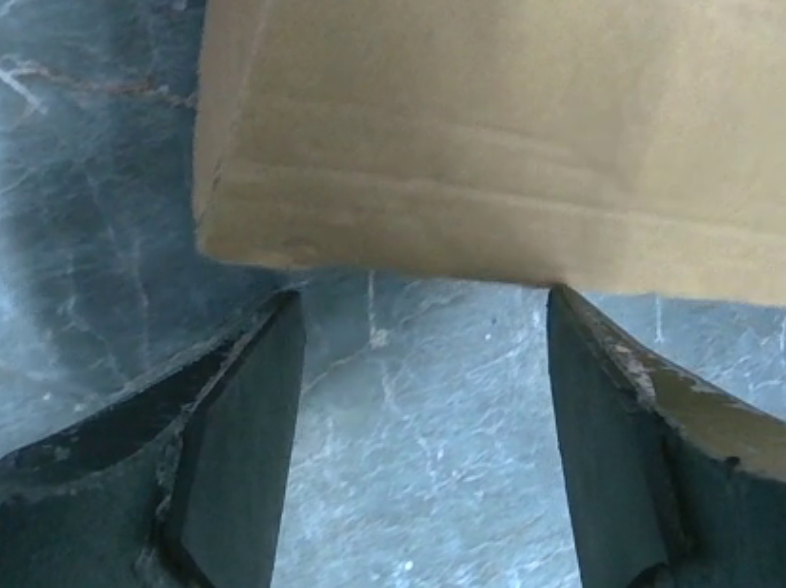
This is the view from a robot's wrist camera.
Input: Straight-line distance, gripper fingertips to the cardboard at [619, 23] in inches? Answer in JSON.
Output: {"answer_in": 2.6}
